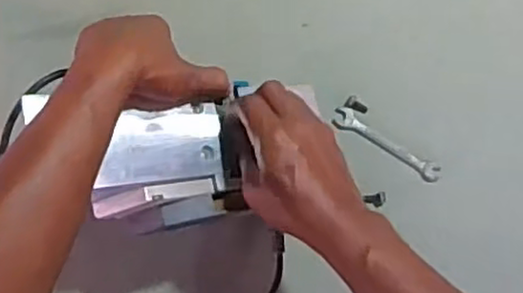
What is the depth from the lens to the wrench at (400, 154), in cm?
68.5
